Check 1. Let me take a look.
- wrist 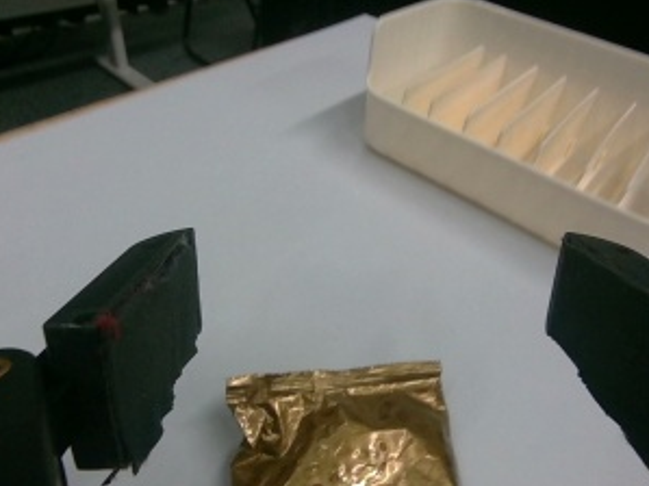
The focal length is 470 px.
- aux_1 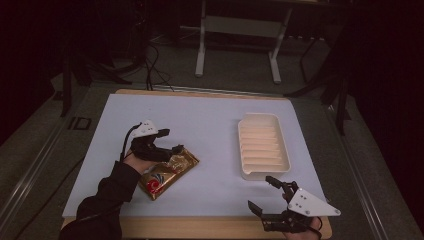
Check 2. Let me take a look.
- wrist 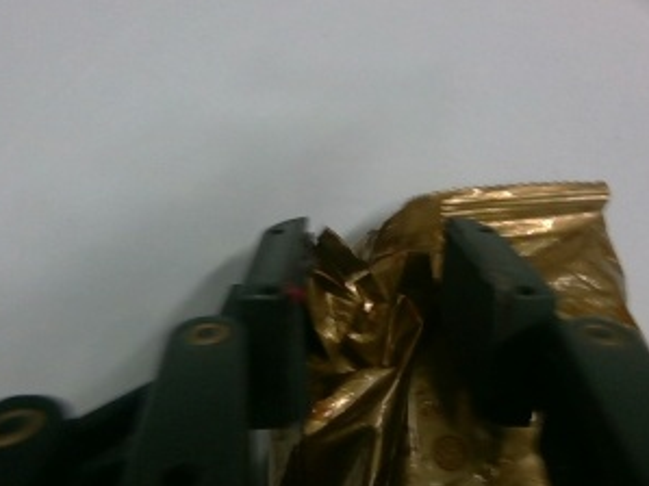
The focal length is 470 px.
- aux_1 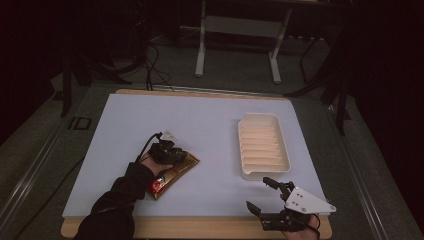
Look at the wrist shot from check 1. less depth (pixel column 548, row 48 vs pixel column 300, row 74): Pixel column 548, row 48.
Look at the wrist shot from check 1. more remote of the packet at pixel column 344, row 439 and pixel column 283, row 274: Pixel column 283, row 274.
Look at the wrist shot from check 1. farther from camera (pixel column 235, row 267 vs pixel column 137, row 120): Pixel column 137, row 120.
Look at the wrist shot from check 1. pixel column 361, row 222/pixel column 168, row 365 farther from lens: Pixel column 361, row 222.
